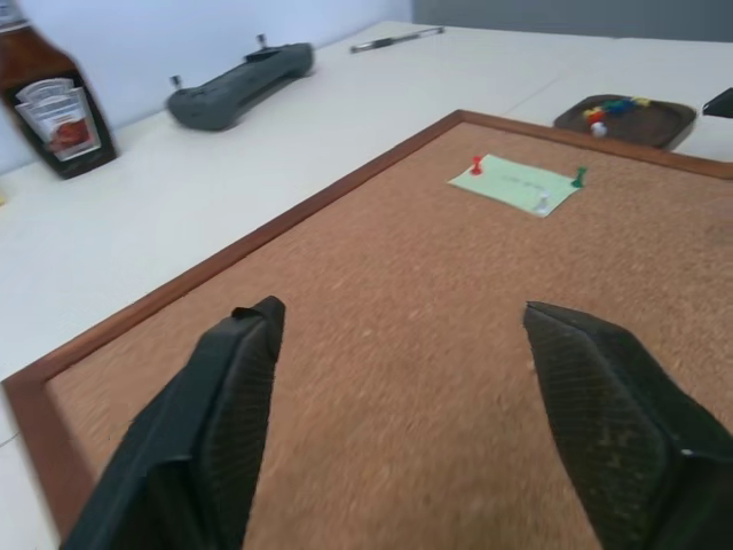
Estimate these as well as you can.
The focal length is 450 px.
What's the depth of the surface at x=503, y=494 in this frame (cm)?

15.7 centimetres

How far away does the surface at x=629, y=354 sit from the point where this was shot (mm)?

72 millimetres

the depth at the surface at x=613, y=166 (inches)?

12.1 inches

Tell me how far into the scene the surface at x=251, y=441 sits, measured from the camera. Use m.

0.079 metres

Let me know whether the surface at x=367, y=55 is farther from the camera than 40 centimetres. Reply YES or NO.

YES

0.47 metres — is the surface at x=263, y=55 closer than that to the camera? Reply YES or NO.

NO

